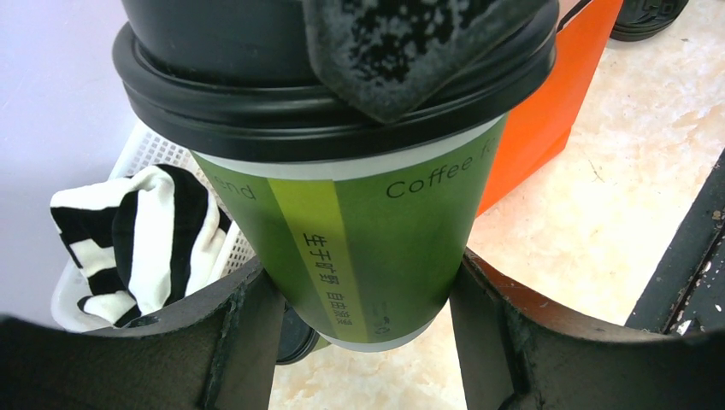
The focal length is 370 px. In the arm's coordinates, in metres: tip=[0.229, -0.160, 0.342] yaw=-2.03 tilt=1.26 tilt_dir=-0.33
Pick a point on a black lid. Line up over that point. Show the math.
Black lid: pixel (260, 124)
Going straight down, the gripper lands at: (368, 252)
Offset right in the picture ~ 0.021 m, ignoring height (the point only appears left of the landing spot because of the viewpoint)
Offset up in the picture ~ -0.005 m, ignoring height (the point only appears above the landing spot because of the viewpoint)
Picture right, in the arm's axes = (cos(yaw), sin(yaw)) = (cos(-2.03), sin(-2.03)) = (-0.443, -0.896)
Picture up, in the arm's axes = (-sin(yaw), cos(yaw)) = (0.896, -0.443)
Move = offset right * picture right + offset up * picture up = 0.021 * (-0.443, -0.896) + (-0.005) * (0.896, -0.443) = (-0.014, -0.017) m
New position = tip + move = (0.229, -0.160) + (-0.014, -0.017) = (0.215, -0.177) m
Distance to move = sqrt((-0.014)**2 + (-0.017)**2) = 0.022 m
Lined up already (within 0.02 m)? 0.022 >= 0.02, so no
